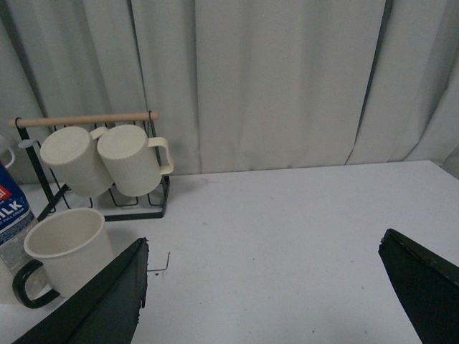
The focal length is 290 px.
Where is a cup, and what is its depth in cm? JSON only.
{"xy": [125, 148], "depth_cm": 42.8}
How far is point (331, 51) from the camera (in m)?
0.508
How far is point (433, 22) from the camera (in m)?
0.485
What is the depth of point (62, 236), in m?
0.406
